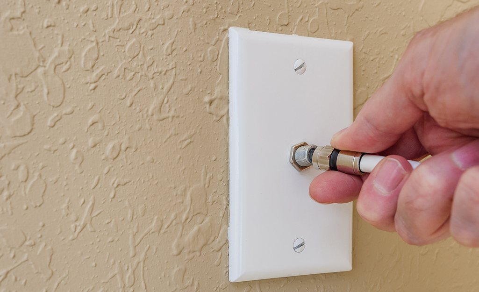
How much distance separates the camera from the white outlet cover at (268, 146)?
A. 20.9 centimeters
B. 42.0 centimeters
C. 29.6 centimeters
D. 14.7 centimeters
A
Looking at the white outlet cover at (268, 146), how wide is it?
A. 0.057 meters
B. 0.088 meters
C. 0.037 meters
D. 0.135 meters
A
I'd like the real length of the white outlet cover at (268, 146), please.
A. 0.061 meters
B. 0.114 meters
B
